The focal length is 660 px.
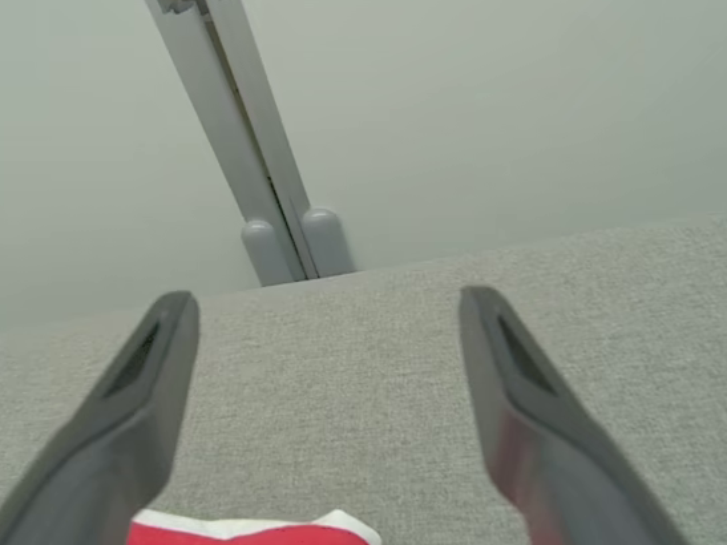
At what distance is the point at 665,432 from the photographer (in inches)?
10.84

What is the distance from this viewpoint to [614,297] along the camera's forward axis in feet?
1.126

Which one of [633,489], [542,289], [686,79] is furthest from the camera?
[686,79]

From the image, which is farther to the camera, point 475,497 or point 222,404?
point 222,404

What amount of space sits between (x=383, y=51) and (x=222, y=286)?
13.25 inches

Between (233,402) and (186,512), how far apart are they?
6.4cm

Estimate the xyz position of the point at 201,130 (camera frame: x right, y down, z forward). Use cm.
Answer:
(-15.9, -14.0, 63.4)

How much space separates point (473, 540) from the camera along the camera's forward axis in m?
0.256

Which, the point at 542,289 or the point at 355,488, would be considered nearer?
the point at 355,488

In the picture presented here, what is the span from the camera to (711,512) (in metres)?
0.247

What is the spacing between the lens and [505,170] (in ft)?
2.138

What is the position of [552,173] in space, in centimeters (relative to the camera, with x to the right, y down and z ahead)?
(18.2, -9.6, 65.2)

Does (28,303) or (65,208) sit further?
(28,303)

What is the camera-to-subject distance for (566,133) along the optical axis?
0.623 meters

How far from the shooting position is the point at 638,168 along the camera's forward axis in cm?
64.4

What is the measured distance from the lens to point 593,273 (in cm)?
36.2

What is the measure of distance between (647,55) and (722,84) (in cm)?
7.4

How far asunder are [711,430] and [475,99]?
398 mm

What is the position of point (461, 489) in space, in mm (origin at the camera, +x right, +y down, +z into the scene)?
(40, 88, 273)

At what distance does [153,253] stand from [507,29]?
44.2 cm

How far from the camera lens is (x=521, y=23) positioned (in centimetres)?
55.6

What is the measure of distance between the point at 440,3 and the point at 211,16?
0.650 feet

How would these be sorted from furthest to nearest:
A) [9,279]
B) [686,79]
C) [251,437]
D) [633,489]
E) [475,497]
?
[9,279]
[686,79]
[251,437]
[475,497]
[633,489]
